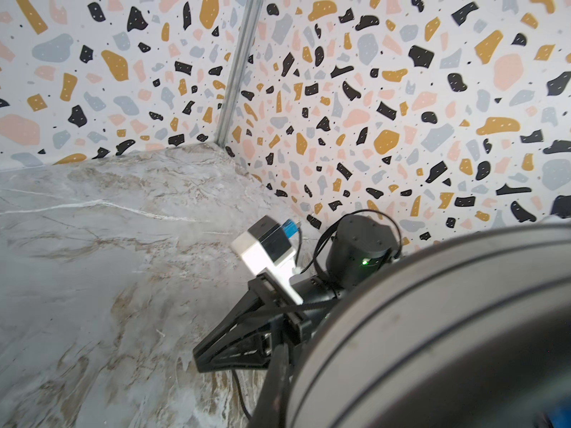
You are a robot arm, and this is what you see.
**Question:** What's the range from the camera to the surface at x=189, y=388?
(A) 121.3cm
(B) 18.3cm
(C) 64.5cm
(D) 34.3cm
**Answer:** (D)

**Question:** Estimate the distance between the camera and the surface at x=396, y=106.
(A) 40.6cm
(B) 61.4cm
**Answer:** (B)

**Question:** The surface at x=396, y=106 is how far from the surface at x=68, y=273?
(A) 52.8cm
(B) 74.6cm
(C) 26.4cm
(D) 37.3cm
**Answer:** (B)

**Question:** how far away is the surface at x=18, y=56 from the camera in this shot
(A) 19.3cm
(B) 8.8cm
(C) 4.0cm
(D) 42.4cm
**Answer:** (D)

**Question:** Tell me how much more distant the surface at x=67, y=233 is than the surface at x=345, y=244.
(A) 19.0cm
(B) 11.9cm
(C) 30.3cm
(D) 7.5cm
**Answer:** (A)

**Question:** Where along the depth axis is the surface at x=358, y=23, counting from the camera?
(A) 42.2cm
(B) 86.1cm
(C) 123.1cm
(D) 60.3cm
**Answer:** (D)

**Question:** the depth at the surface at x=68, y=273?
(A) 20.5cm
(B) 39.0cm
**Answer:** (B)

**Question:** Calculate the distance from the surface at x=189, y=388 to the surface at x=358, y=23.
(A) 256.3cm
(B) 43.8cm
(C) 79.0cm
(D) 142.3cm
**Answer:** (C)

